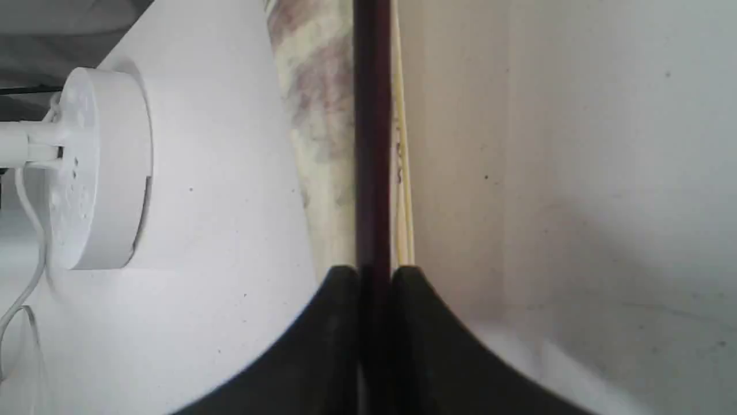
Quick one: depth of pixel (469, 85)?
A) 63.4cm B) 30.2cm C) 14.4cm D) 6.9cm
C

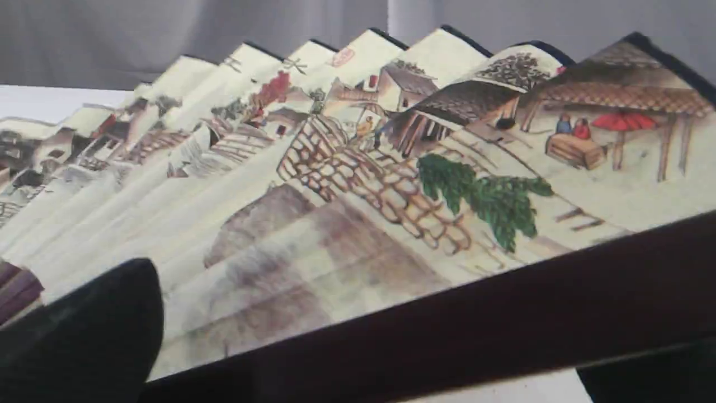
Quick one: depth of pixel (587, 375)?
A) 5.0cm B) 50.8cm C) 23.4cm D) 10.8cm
D

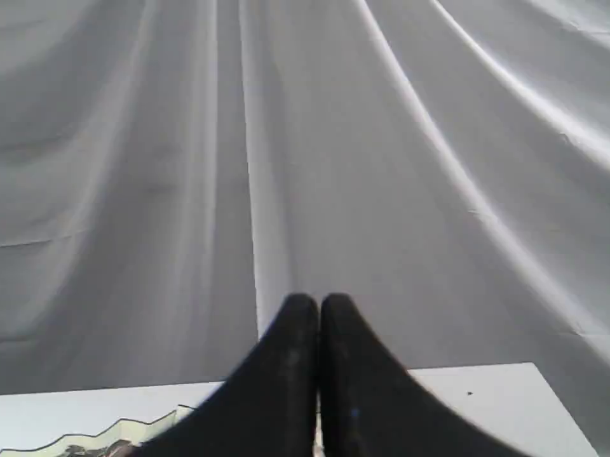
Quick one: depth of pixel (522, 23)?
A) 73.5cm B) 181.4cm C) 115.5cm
C

